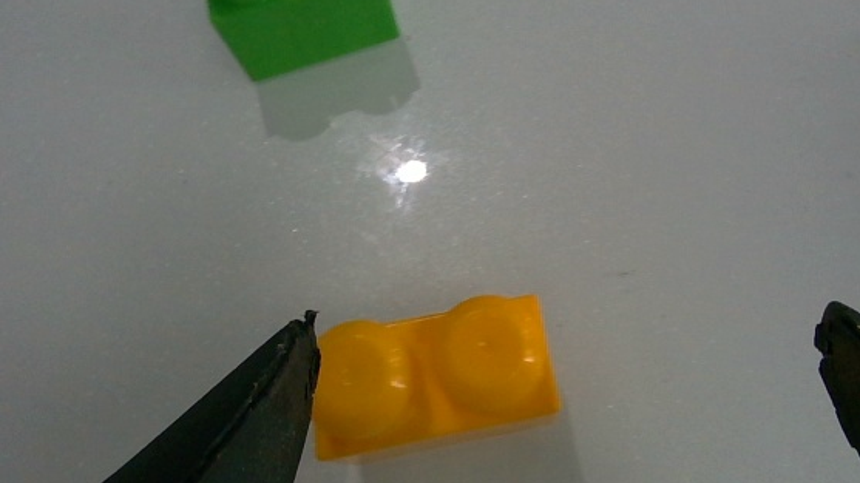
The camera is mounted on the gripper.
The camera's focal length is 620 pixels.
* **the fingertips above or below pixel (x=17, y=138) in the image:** Below.
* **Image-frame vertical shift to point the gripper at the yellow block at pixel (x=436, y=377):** Down.
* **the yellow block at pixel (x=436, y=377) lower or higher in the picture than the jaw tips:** Lower.
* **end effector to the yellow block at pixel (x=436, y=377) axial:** 0.027 m.
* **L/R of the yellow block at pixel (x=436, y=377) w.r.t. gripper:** Left.
